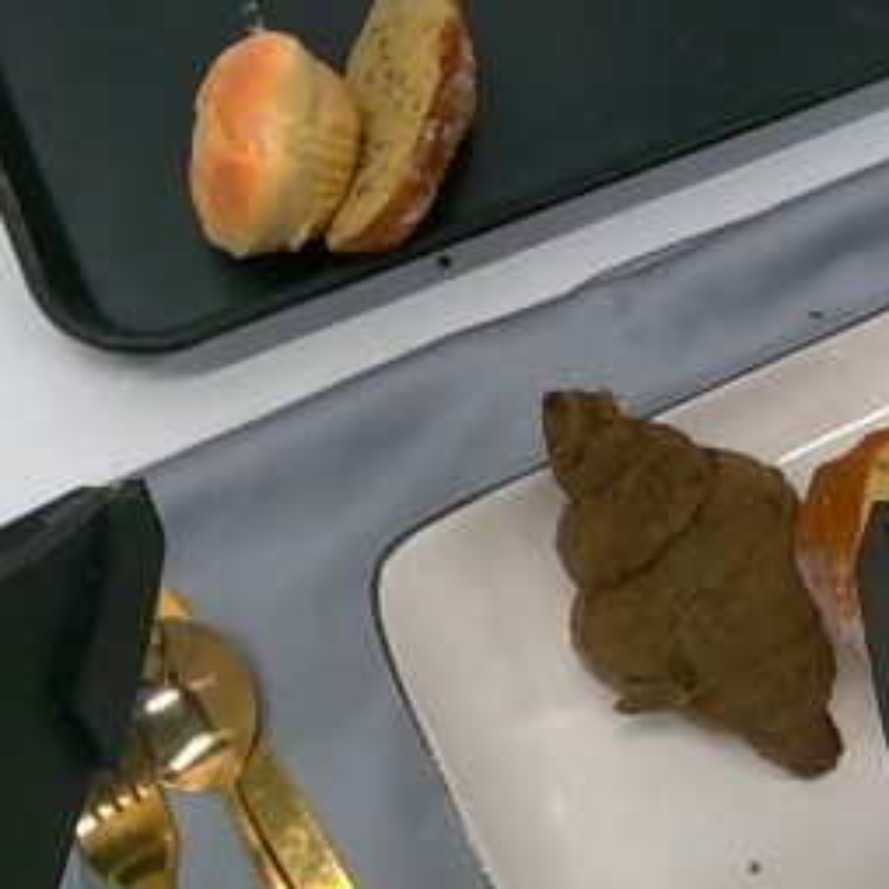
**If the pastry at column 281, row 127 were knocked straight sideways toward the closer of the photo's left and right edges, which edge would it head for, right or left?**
Left.

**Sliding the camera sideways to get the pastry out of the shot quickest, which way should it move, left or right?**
Right.

